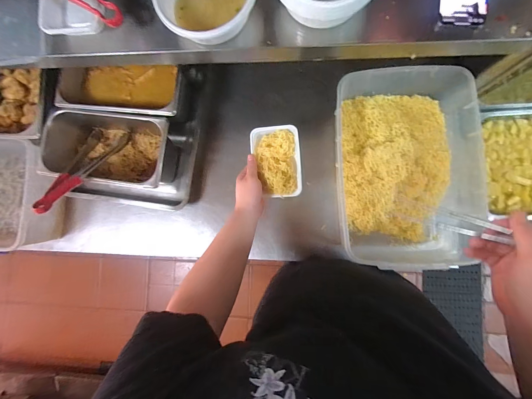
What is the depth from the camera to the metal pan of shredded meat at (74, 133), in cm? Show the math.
Opposite edges: (41, 138), (164, 153)
Actual size across the view ≈ 32.9 cm
Size in the image = √((164 - 41)² + (153 - 138)²) = 124 px
Focal length ≈ 270 px
Distance = focal length × actual size / size in the image = 270 × 32.9 / 124 = 71.6 cm
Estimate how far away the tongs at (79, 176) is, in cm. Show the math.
Opposite edges: (33, 211), (130, 130)
Actual size across the view ≈ 30.8 cm
Size in the image = √((130 - 33)² + (211 - 130)²) = 126 px
Distance = focal length × actual size / size in the image = 270 × 30.8 / 126 = 66.0 cm
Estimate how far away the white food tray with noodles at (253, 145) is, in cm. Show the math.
Opposite edges: (276, 125), (276, 197)
Actual size across the view ≈ 17.0 cm
Size in the image = 197 - 125 = 72 px
Distance = focal length × actual size / size in the image = 270 × 17.0 / 72 = 63.8 cm
